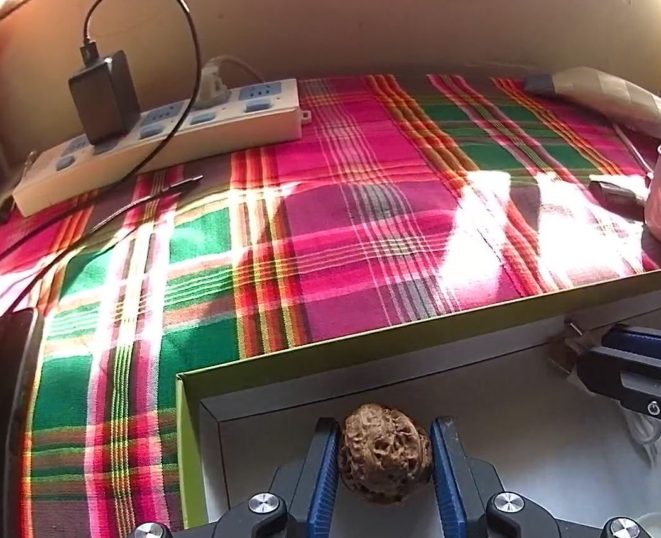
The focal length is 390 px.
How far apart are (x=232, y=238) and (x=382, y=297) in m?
0.086

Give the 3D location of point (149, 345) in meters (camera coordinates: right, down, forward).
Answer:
(-0.081, 0.031, 0.156)

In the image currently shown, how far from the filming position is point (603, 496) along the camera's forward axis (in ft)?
0.309

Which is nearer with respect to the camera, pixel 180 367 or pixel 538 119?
pixel 180 367

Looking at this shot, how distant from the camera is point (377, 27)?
1.193 ft

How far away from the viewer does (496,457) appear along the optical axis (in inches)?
4.38

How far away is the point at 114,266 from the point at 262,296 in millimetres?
98

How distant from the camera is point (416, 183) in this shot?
225 mm

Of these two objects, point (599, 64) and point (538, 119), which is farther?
point (599, 64)

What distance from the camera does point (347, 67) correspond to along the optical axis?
1.285ft

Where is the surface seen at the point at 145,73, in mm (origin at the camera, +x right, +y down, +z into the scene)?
(-207, -219, 352)

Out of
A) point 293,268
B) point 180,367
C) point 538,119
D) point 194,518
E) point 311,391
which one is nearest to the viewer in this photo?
point 194,518

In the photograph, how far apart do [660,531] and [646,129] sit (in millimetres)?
391

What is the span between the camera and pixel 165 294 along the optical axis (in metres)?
0.176

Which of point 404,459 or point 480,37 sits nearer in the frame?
point 404,459

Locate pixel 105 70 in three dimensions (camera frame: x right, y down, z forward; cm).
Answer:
(-16.7, -15.0, 22.1)

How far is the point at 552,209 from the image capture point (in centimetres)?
20.4

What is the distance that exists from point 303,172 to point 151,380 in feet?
0.497

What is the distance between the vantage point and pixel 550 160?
0.251 meters

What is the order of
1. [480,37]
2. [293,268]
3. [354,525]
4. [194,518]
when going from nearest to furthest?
[194,518] → [354,525] → [293,268] → [480,37]

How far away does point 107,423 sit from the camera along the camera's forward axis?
0.433ft

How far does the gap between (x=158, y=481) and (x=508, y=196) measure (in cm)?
22.9

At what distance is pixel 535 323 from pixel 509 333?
0.42 inches
